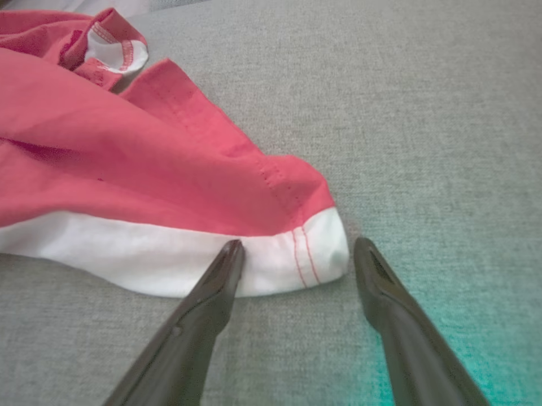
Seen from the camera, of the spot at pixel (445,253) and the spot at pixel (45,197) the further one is the spot at pixel (45,197).
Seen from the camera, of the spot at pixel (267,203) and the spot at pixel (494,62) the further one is the spot at pixel (494,62).
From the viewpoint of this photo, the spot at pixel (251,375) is 8 centimetres away.
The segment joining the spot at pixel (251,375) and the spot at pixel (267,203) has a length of 6 centimetres.
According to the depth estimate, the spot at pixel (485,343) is 8 centimetres from the camera.
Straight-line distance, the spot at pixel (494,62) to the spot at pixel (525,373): 15 centimetres.
